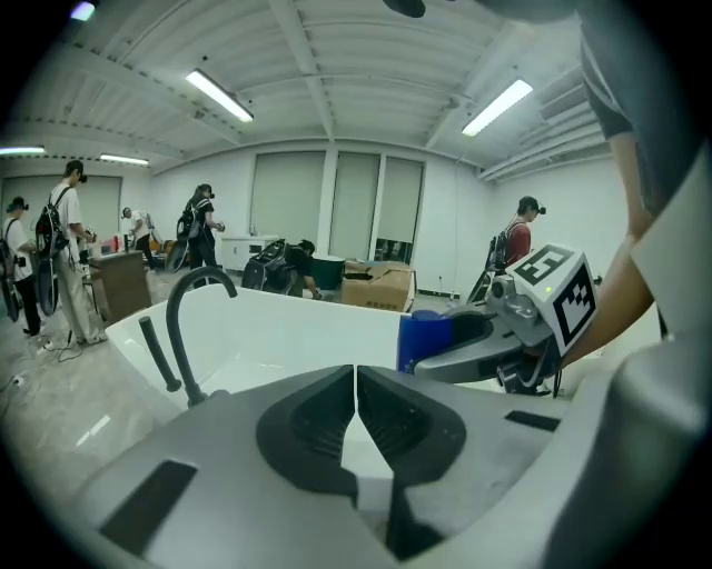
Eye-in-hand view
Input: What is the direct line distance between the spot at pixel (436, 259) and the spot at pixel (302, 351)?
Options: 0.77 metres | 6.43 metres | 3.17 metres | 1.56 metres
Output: 3.17 metres
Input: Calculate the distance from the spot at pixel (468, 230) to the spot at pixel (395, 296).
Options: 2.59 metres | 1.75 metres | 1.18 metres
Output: 2.59 metres
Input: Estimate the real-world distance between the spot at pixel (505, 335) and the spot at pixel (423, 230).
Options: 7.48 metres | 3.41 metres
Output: 3.41 metres
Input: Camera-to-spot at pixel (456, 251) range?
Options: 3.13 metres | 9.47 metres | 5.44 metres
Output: 3.13 metres
